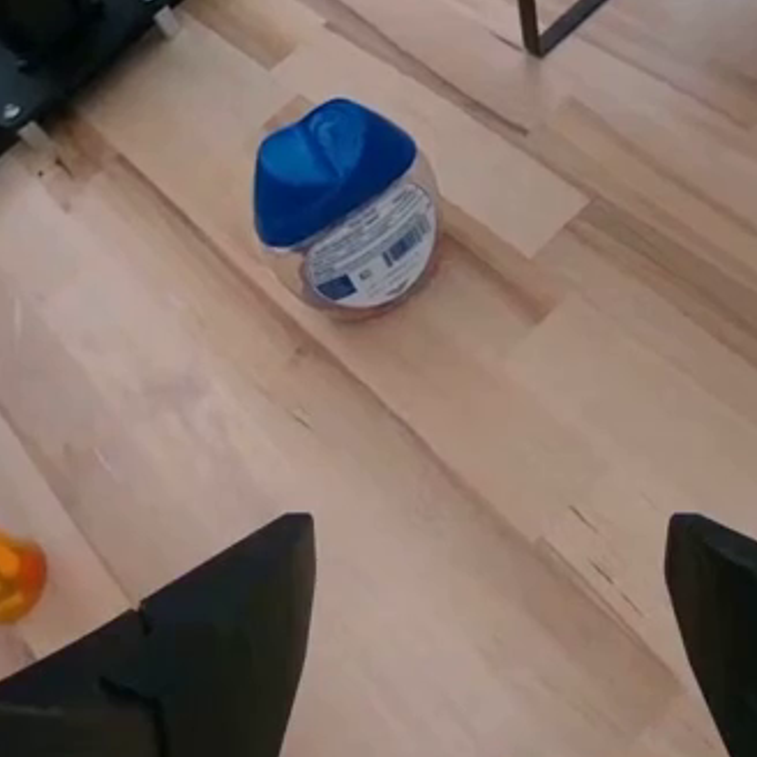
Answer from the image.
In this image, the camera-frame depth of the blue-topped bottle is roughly 11 inches.
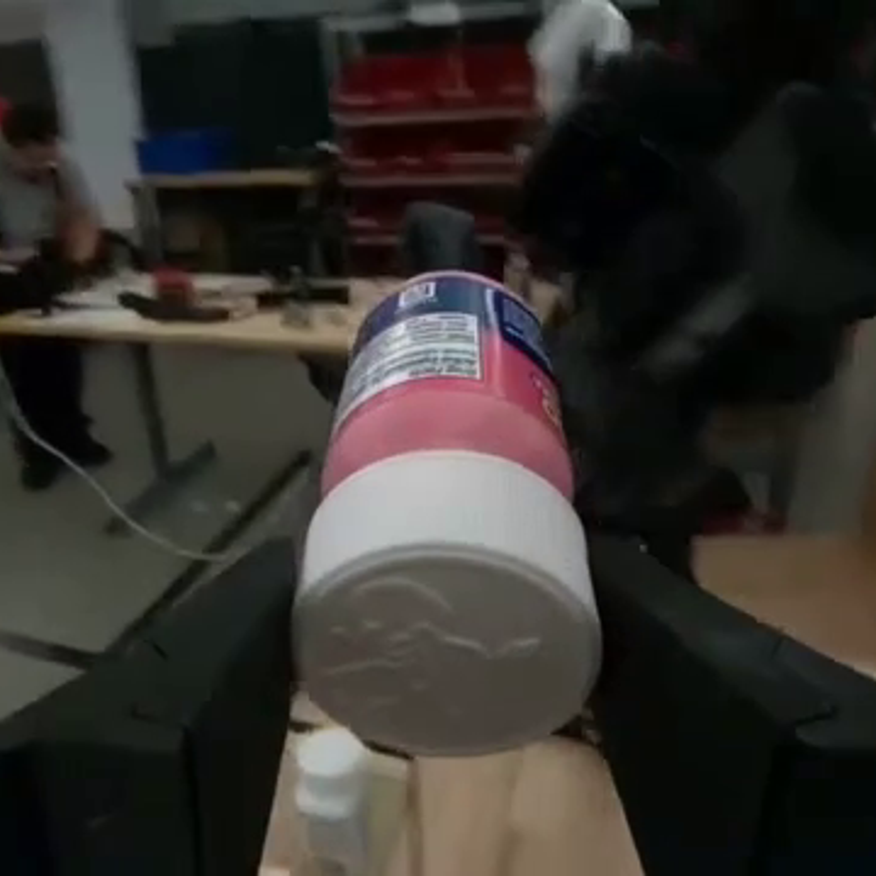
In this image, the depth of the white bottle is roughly 18 inches.
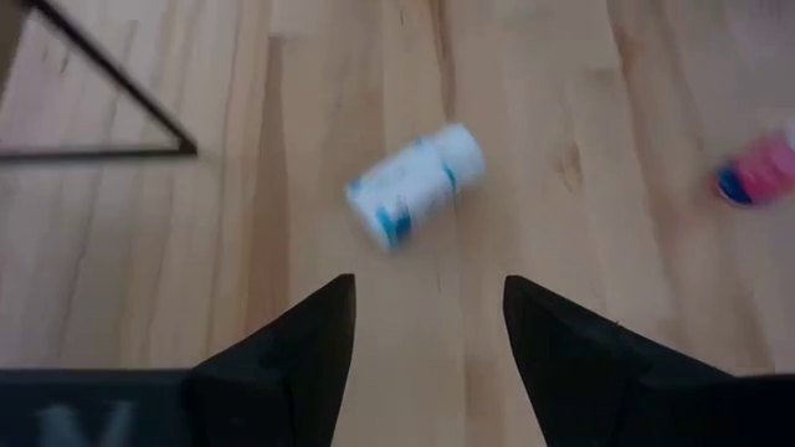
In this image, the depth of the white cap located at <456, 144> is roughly 9 inches.
